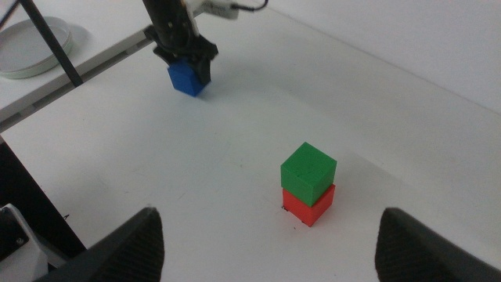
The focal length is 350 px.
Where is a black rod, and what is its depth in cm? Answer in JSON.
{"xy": [42, 30], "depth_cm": 60.0}
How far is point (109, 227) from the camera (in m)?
0.51
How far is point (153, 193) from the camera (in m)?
0.54
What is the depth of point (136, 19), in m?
0.83
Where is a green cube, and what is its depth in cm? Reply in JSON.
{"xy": [308, 168], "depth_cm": 41.9}
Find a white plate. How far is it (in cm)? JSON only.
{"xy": [28, 59], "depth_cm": 74.0}
